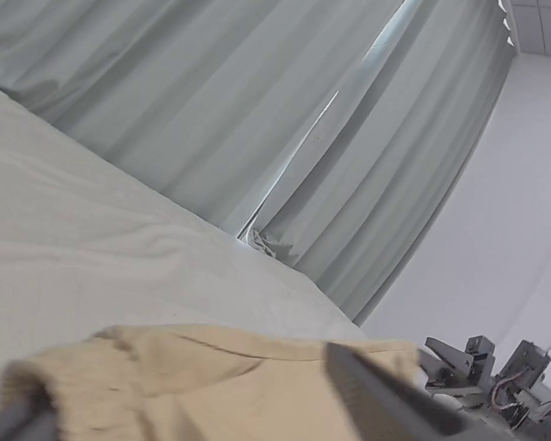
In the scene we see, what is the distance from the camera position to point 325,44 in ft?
3.74

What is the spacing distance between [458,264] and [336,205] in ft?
3.68

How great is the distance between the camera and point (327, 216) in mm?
1576

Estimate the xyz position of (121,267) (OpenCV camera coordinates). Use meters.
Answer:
(-0.202, 0.065, 0.373)

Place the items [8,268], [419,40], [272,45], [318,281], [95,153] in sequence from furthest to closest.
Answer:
[318,281]
[419,40]
[272,45]
[95,153]
[8,268]

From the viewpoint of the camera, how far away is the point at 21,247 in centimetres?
23.8

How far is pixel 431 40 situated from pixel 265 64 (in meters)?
1.06

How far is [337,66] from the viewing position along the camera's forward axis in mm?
1219

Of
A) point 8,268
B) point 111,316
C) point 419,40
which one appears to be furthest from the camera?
point 419,40

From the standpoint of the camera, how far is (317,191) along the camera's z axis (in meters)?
1.44

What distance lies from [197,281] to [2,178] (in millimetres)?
357

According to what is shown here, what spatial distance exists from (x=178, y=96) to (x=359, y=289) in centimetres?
167.9

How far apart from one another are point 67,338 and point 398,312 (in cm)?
222.8

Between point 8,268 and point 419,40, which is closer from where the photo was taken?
point 8,268

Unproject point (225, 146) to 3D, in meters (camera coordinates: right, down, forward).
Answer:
(-0.184, -0.278, 1.122)

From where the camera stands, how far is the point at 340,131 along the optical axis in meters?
1.41

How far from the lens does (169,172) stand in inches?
41.32

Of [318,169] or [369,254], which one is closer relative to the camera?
[318,169]

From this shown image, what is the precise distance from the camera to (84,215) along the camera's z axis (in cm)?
41.4

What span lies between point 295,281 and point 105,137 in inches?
37.08

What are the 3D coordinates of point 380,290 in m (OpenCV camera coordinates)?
(0.766, 0.505, 2.212)

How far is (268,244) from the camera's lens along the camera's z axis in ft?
4.77

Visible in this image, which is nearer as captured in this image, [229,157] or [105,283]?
[105,283]
